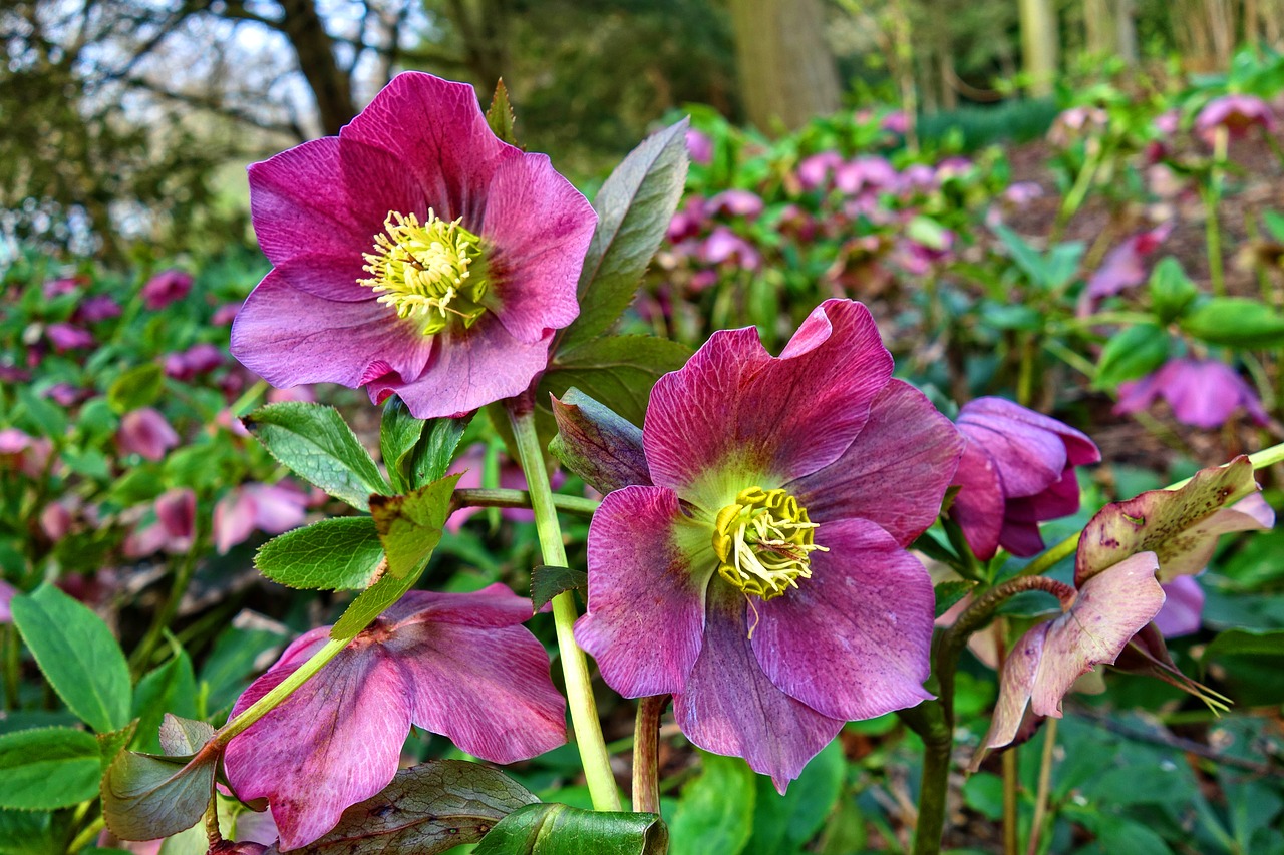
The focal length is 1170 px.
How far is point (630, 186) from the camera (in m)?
0.23
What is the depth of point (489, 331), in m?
0.22
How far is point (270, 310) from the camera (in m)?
0.21
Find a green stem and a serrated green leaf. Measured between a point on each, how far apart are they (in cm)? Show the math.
Green stem: pixel (567, 618), depth ≈ 18.3 cm
Serrated green leaf: pixel (425, 812), depth ≈ 18.3 cm
Offset in the image plane ≈ 3.7 cm
Depth offset = 18.3 - 18.3 = 0.0 cm
Distance = √(offset in the image plane² + depth offset²) = √(3.7² + 0.0²) = 3.7 cm
